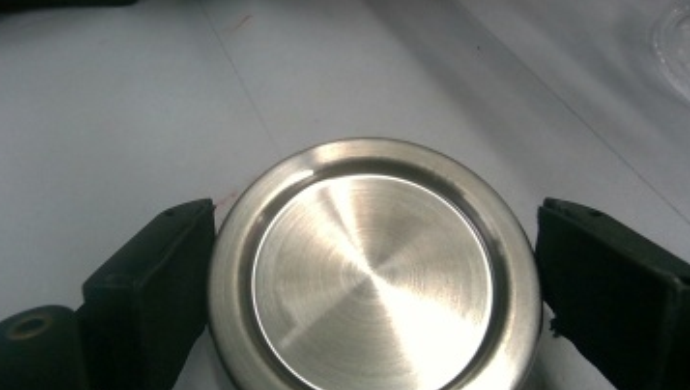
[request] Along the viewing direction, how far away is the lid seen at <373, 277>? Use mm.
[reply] Roughly 79 mm from the viewpoint.
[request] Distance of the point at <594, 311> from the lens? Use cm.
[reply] Looks like 7.3 cm.
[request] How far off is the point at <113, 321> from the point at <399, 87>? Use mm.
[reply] I get 113 mm.
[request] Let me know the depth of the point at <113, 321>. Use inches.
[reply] About 2.4 in from the camera.
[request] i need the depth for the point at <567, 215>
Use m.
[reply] 0.082 m from the camera.
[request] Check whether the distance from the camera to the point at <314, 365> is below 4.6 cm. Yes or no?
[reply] No.
